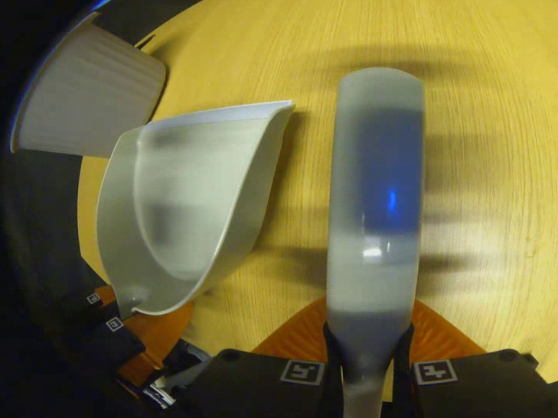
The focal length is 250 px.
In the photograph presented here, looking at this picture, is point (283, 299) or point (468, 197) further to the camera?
point (283, 299)

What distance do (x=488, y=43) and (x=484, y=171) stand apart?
0.132 metres

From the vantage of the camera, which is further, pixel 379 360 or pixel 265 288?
pixel 265 288

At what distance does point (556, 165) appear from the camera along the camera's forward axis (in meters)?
0.077

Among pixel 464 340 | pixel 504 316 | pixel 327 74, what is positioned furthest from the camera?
pixel 327 74

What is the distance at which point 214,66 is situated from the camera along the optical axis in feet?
0.739

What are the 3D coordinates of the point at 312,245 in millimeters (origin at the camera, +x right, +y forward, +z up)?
(22, 163, -28)

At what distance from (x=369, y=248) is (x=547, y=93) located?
0.191m

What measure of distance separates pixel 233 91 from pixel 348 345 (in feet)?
0.771

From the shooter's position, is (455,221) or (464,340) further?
(455,221)

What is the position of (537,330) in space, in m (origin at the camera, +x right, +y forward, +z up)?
(0.172, 0.078, -0.110)

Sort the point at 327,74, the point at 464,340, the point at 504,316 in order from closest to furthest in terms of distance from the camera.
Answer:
the point at 464,340 → the point at 504,316 → the point at 327,74

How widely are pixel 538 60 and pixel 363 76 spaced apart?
178mm

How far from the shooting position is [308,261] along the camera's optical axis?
164 mm

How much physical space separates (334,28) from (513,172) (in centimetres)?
20.1

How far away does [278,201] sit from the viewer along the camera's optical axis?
0.176 meters

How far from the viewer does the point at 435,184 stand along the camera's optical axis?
0.404 feet

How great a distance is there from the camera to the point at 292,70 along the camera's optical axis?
0.176m

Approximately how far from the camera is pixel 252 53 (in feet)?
0.659

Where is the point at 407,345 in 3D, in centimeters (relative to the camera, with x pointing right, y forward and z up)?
(4.5, 7.4, -6.4)

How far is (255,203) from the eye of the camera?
0.426ft

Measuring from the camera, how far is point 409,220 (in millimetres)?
79

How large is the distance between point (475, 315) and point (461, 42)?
237mm
